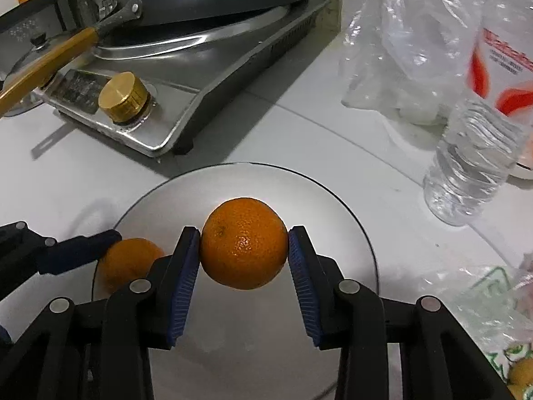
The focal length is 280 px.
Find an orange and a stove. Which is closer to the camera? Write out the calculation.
Orange: at (243, 249), depth ≈ 10.4 cm
Stove: at (193, 68), depth ≈ 23.4 cm
Depths: 10.4 < 23.4
Closer to the camera: orange
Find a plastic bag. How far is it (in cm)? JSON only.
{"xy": [409, 40], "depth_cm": 18.6}
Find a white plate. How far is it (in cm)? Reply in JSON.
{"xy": [243, 362], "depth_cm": 13.2}
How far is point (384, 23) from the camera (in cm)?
20.3
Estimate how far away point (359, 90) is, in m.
0.284
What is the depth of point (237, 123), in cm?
29.6
